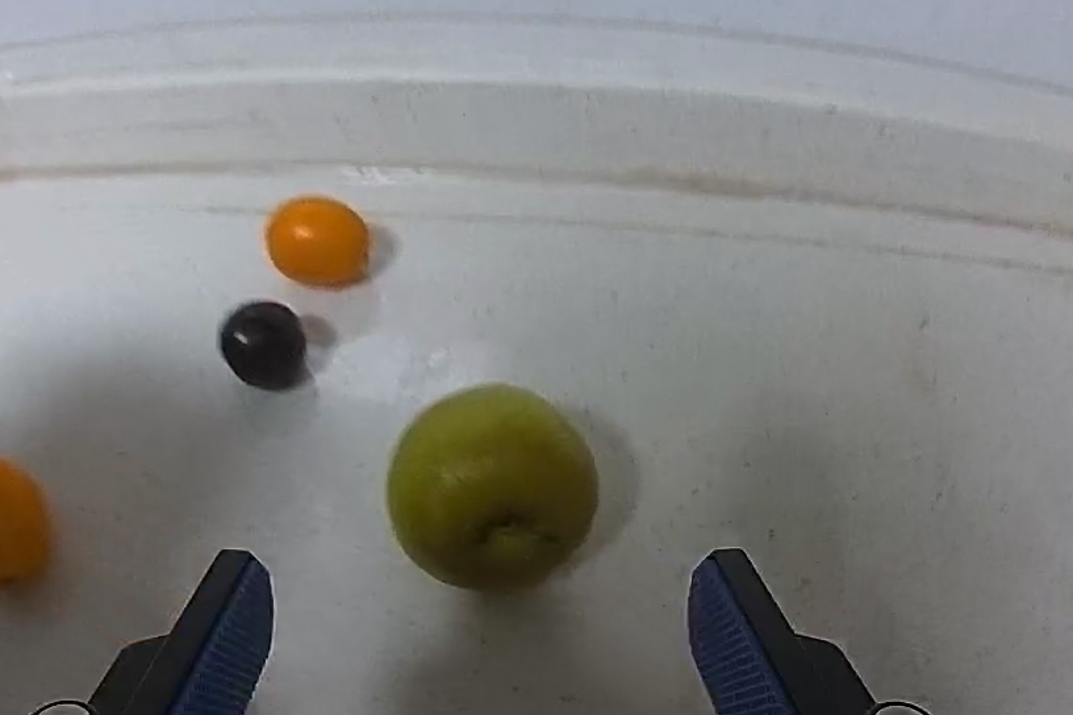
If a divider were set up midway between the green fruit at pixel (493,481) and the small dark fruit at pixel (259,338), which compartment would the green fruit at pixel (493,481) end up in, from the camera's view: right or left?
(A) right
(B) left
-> A
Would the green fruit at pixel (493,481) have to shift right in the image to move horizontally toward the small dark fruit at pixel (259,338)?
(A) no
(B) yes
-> A
